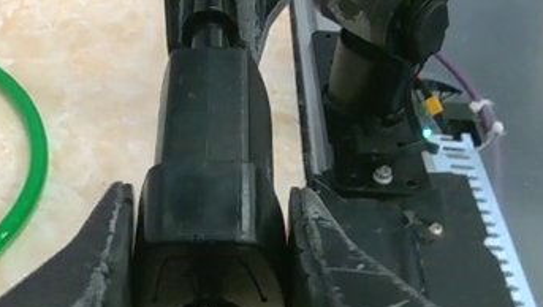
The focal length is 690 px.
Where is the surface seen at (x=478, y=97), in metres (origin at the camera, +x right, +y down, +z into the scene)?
(0.170, -0.047, 0.579)

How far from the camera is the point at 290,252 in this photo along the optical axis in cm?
12.0

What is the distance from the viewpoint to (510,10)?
0.709m

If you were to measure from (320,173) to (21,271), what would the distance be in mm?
214

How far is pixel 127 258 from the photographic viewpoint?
100 mm

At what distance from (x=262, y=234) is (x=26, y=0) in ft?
1.850

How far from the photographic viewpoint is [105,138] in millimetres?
495

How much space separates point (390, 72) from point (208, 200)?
38.8 cm

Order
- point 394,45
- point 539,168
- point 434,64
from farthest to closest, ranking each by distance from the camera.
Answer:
point 434,64 → point 539,168 → point 394,45

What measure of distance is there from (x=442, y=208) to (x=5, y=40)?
37.7 cm

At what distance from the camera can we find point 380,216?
473mm

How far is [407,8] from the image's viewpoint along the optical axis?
44.2 centimetres

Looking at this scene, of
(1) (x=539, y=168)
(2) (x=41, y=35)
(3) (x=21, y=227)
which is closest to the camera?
(3) (x=21, y=227)

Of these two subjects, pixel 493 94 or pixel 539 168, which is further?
pixel 493 94

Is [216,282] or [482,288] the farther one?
[482,288]

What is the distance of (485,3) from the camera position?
2.331 ft

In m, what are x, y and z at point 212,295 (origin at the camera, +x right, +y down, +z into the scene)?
(-0.011, 0.025, 0.121)

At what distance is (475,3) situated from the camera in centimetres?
70.7

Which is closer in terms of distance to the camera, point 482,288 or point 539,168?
point 482,288

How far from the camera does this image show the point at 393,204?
0.481 meters

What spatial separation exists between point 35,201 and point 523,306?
1.020ft

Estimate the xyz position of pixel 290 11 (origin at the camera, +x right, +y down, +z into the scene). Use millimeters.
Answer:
(17, -138, 661)

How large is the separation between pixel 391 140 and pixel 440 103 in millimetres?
81
